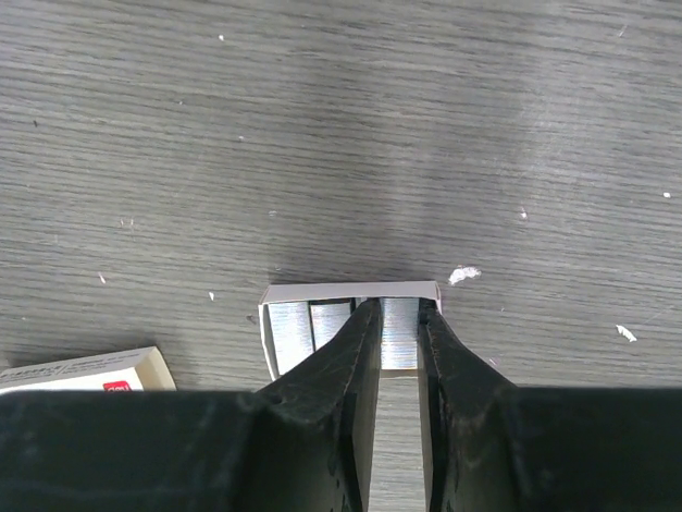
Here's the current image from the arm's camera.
Let me know the depth of the white carton at (131, 369). (Unit: mm) Just the number.
148
Is the white carton at (131, 369) positioned to the left or right of the gripper in this frame?
left
